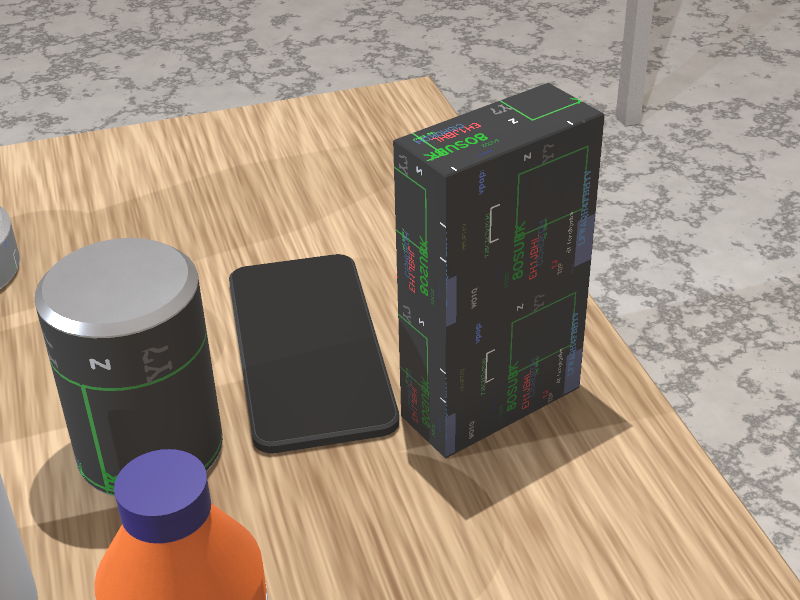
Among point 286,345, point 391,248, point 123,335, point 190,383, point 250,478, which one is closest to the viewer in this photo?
point 123,335

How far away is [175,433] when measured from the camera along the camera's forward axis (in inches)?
22.23

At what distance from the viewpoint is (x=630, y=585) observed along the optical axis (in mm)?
538

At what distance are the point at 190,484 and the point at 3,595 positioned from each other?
0.16m

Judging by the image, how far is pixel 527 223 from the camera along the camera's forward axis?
0.55 m

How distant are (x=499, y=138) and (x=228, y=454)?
8.52 inches

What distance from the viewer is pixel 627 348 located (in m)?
0.67

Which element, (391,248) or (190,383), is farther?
(391,248)

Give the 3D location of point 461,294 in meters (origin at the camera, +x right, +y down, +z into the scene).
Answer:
(0.028, -0.003, 0.546)

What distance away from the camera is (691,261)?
1922 mm

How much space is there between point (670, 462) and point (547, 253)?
0.413 feet

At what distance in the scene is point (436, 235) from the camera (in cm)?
52.7

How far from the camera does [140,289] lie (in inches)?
21.22

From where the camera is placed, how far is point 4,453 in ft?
2.02

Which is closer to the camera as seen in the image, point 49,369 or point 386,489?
point 386,489

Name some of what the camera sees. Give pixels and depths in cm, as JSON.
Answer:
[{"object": "box", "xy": [494, 262], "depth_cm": 54.9}, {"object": "can", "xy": [129, 355], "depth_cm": 52.7}]

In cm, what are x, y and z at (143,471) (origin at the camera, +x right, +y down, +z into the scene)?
(-8.5, 5.7, 39.4)

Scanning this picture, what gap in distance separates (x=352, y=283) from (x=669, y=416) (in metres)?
0.20
